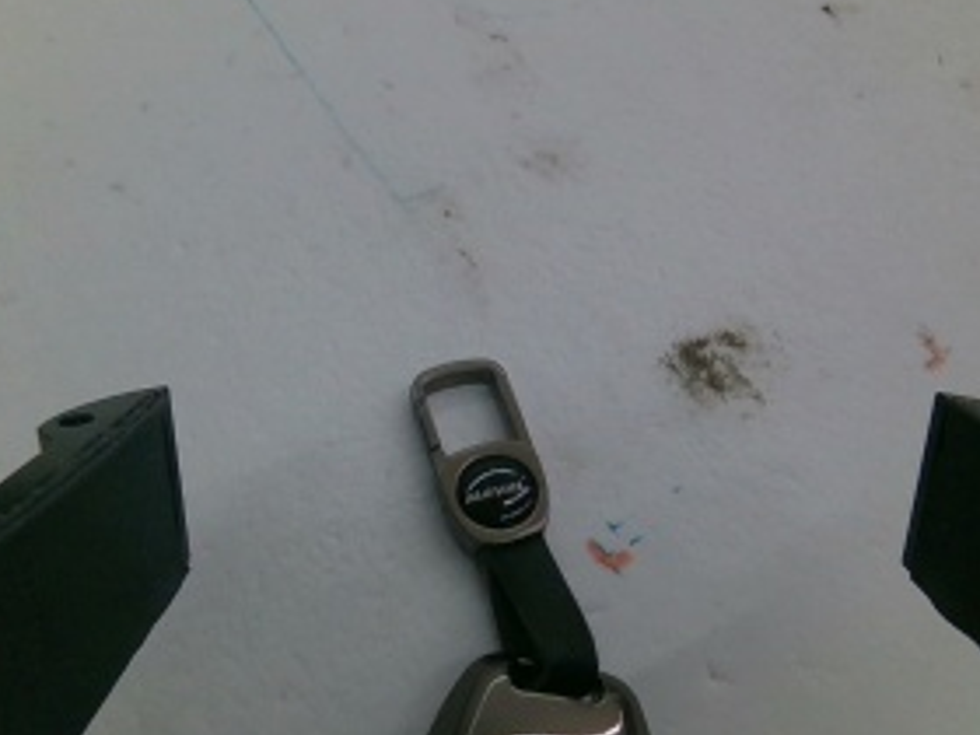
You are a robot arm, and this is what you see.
check: width of the key clip at (491,491) < 0.8 cm? Return a boolean.
False
I want to know how far the key clip at (491,491) is from the camera. [centimeters] Answer in a sentence.
It's roughly 14.8 cm from the lens.
